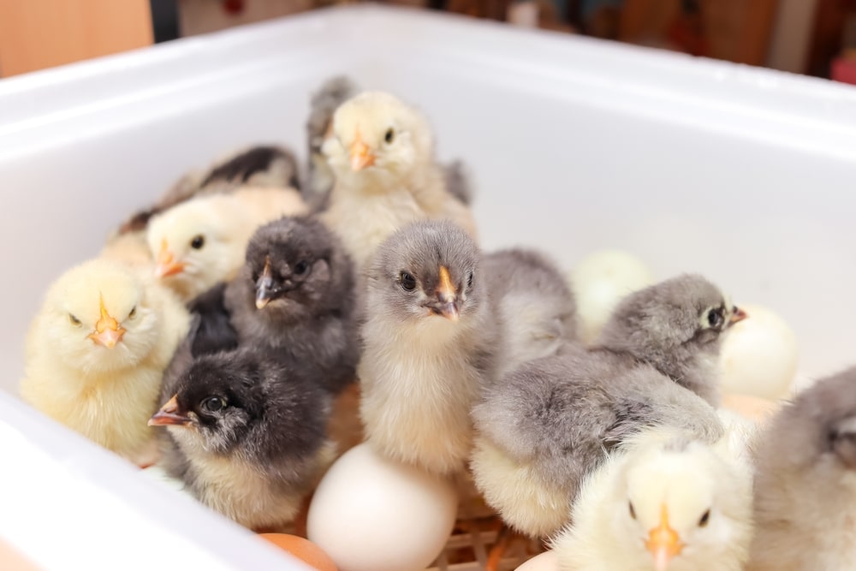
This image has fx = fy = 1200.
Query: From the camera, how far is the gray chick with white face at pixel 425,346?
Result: 41.8 centimeters
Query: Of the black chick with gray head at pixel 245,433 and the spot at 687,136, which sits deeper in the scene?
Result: the spot at 687,136
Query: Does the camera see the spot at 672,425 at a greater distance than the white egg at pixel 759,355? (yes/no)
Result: no
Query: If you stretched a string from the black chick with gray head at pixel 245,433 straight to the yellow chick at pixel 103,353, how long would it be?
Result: 6.5 centimeters
